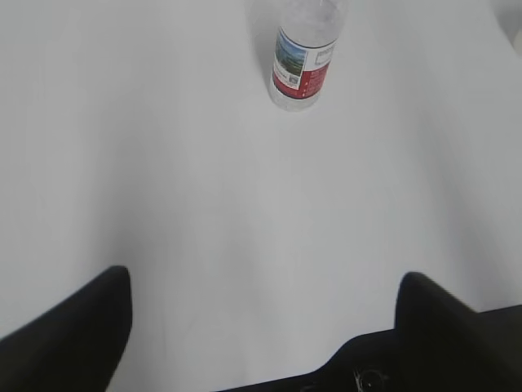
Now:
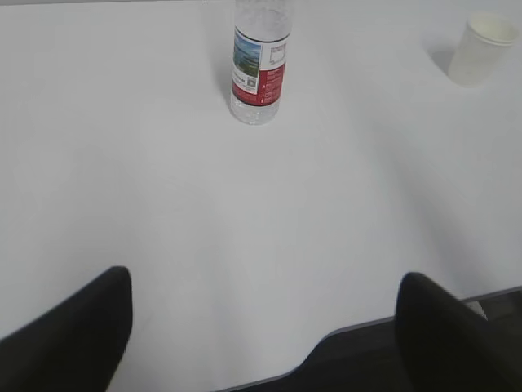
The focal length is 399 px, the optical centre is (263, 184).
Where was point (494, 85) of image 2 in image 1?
out of view
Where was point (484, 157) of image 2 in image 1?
out of view
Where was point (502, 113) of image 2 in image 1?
out of view
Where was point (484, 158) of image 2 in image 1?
out of view
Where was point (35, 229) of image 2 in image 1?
[94, 240]
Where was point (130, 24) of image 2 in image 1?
out of view
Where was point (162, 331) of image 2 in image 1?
[206, 344]
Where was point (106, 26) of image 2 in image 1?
out of view
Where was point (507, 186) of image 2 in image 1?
out of view
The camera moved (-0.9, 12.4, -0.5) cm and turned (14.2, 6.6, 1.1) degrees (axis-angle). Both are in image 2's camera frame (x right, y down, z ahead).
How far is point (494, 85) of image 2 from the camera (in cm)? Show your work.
Match in image 1: out of view, so can't triangulate
Estimated depth ≈ 61.7 cm
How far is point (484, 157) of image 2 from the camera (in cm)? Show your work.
Match in image 1: out of view, so can't triangulate
Estimated depth ≈ 51.1 cm
